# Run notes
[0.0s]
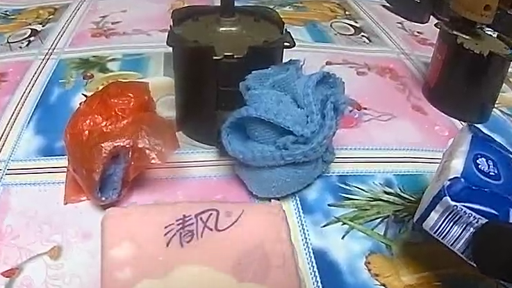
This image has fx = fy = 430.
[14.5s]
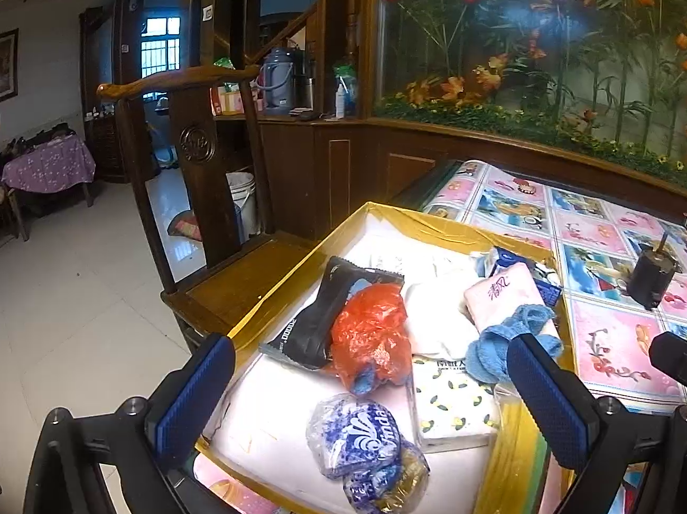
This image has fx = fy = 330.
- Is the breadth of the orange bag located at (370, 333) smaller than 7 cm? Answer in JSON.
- {"answer": true}
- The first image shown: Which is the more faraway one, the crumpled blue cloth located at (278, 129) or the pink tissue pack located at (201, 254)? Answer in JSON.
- {"answer": "crumpled blue cloth"}
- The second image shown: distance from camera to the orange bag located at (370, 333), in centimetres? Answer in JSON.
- {"answer_cm": 17.9}
